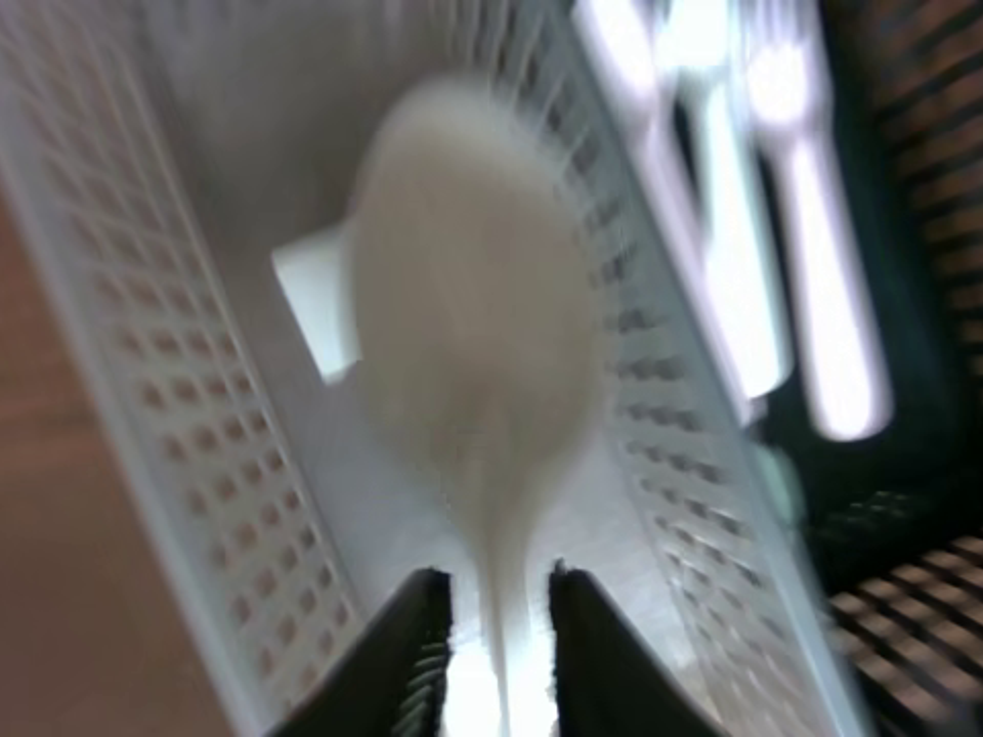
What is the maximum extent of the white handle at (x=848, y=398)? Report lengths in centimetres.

~10.9 cm.

